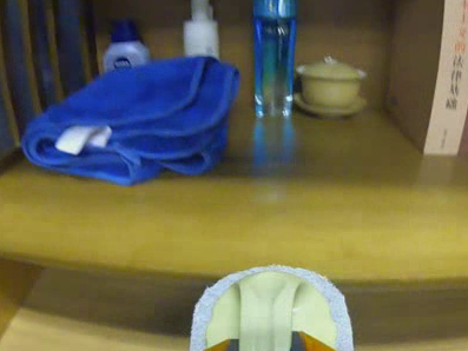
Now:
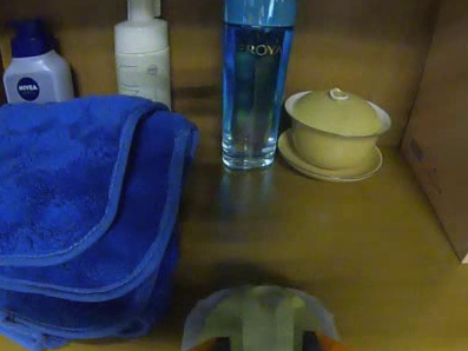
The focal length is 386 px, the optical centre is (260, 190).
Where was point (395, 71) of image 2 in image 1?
[371, 48]
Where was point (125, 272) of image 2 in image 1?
[199, 123]
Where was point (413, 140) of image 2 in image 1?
[391, 97]
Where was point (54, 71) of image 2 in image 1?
[140, 53]
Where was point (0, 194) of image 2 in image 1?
[122, 93]
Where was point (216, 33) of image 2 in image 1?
[249, 29]
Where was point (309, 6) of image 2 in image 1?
[307, 7]
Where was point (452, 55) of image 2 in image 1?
[403, 30]
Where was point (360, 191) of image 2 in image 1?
[351, 122]
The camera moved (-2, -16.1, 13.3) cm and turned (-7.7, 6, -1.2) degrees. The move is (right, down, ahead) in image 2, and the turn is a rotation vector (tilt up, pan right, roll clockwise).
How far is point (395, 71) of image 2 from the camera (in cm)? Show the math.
Same point in image 1: (371, 48)
Lens distortion: too large to triangulate
Depth by eye ≈ 36.0 cm
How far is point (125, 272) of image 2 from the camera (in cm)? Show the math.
Same point in image 1: (199, 123)
Lens distortion: too large to triangulate
Depth by eye ≈ 18.3 cm
